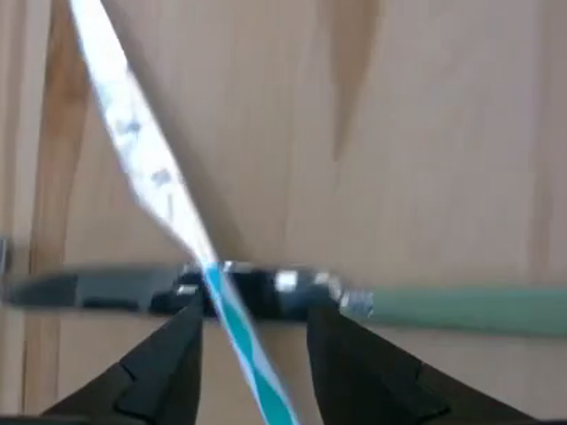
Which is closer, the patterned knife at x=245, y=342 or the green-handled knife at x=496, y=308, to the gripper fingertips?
I'd say the patterned knife.
